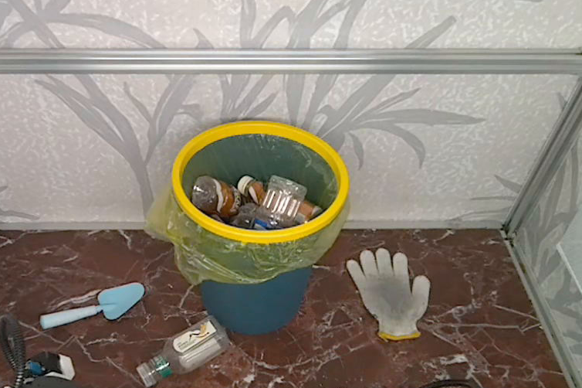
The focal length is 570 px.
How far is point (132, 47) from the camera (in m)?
0.97
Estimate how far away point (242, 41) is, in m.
0.97
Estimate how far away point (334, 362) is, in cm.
102.7
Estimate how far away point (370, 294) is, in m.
1.12
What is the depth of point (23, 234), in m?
1.24
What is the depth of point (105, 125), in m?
1.09
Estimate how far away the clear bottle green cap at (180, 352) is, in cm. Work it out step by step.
Physical size ~ 17.1 cm
Opposite edges: (142, 385), (218, 320)
Size in the image = sqrt((218 - 142)**2 + (385 - 320)**2) = 100 px
Distance = focal length * physical size / size in the image = 570 * 17.1 / 100 = 97.5 cm
